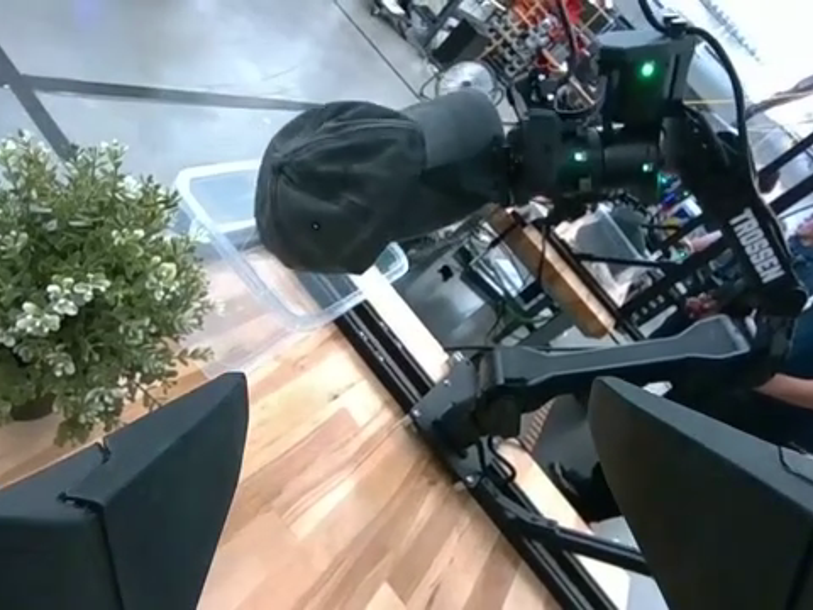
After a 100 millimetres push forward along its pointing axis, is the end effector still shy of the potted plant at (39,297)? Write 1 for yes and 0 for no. 1
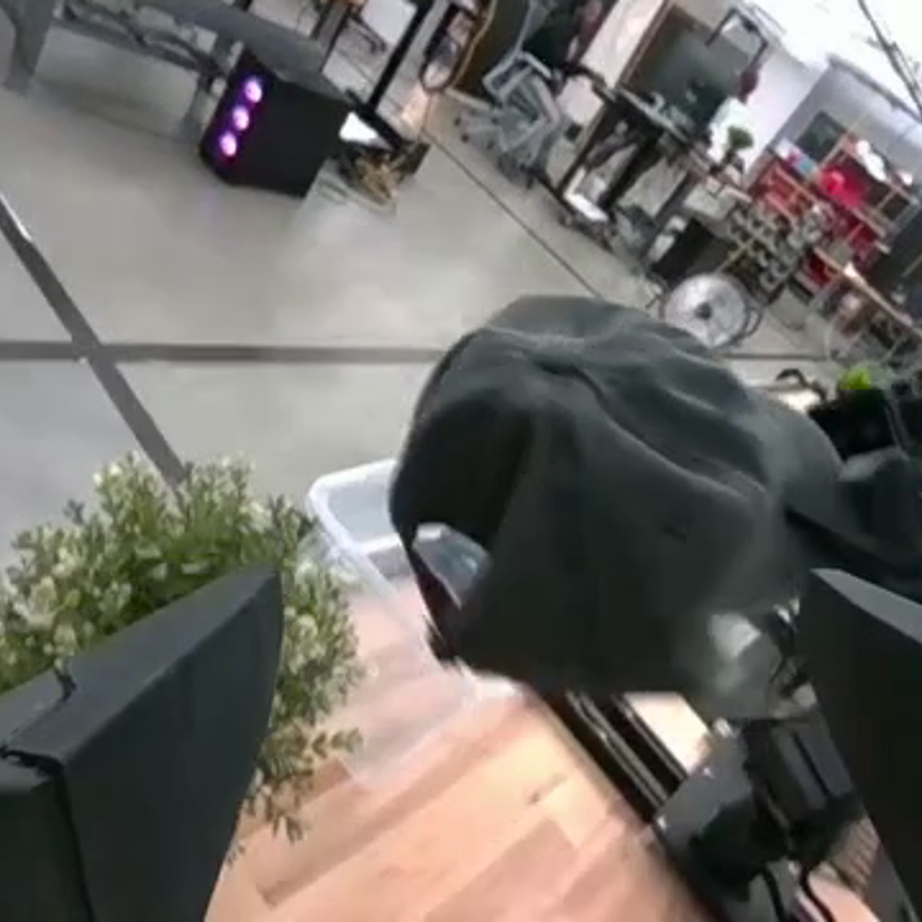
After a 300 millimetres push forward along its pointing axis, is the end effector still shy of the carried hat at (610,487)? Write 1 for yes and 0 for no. 0
